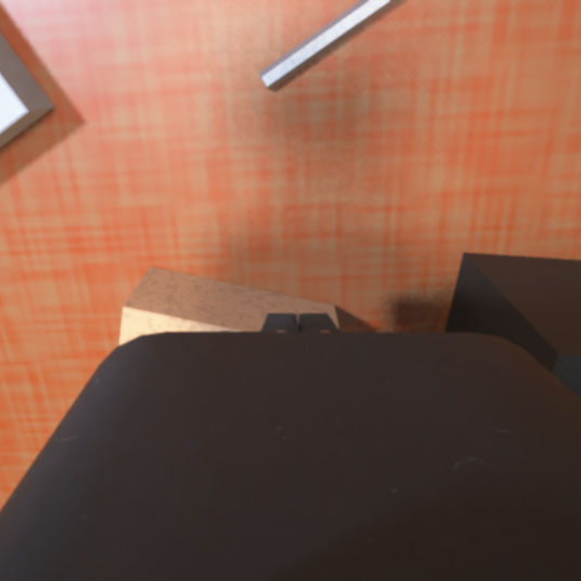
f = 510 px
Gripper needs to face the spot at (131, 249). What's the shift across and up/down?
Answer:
0.074 metres to the left, 0.005 metres up
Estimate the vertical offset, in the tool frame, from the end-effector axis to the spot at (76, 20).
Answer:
0.101 metres up
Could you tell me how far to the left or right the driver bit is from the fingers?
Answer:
0.011 metres to the right
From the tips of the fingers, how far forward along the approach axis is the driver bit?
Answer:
approximately 0.066 metres
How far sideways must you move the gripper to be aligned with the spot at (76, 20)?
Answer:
0.087 metres to the left
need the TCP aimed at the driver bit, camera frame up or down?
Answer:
up
